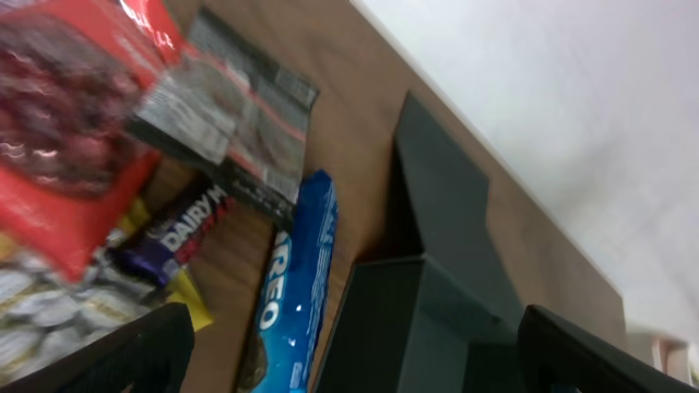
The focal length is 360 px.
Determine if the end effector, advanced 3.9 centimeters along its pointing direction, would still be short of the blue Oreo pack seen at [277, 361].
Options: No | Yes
Yes

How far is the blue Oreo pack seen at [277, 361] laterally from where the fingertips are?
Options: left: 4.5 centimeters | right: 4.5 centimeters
left: 4.5 centimeters

